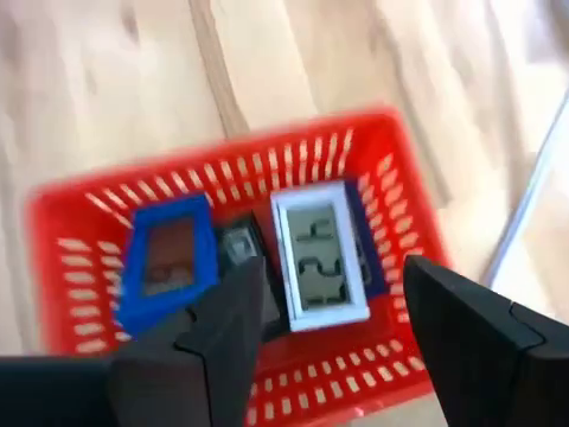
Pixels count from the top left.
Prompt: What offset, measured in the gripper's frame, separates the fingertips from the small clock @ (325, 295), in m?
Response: left 0.002m, down 0.042m and forward 0.053m

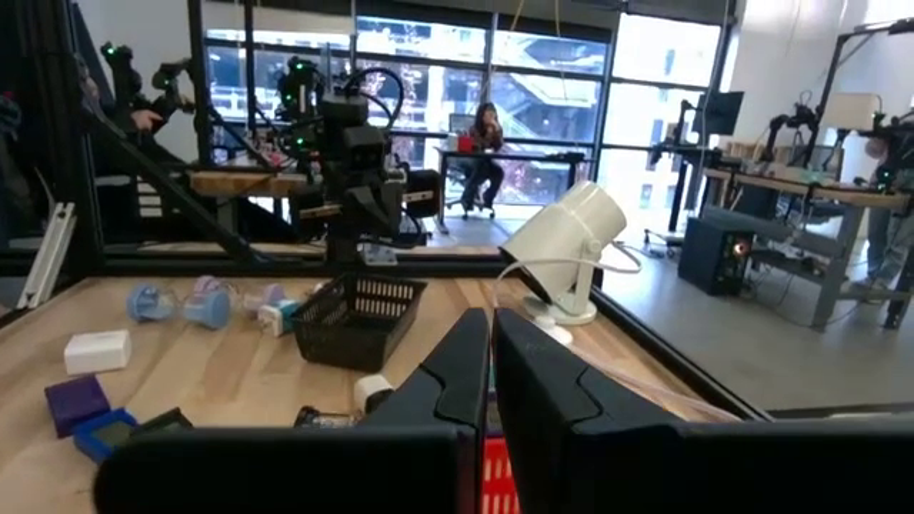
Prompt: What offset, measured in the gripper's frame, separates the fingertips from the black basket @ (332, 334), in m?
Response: left 0.134m, down 0.186m and forward 0.310m

